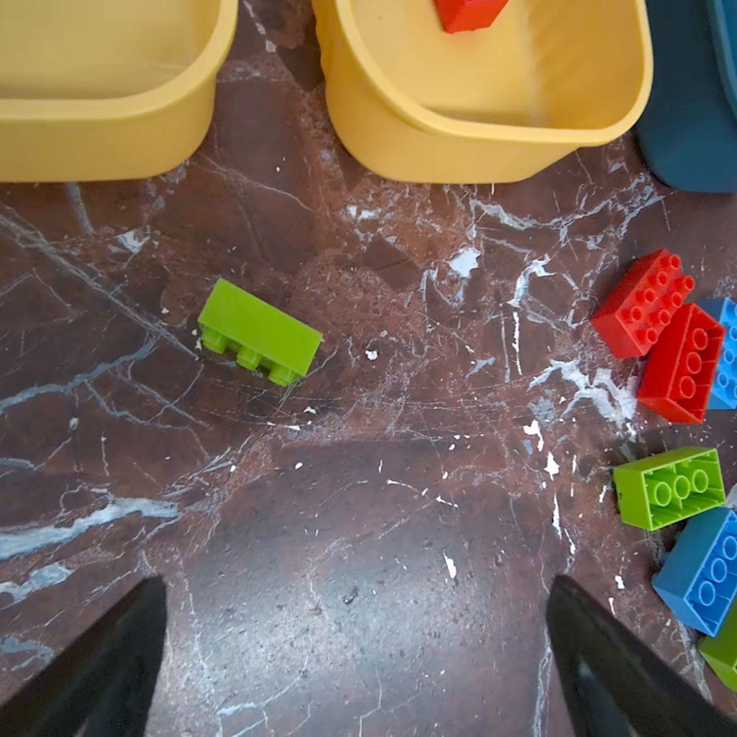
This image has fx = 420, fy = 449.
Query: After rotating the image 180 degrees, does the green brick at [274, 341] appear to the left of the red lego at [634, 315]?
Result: no
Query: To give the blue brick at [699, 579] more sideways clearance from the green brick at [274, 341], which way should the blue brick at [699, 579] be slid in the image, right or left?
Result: right
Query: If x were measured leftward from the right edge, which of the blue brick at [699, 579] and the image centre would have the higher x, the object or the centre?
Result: the centre
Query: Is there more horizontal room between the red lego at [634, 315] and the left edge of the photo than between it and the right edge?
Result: yes
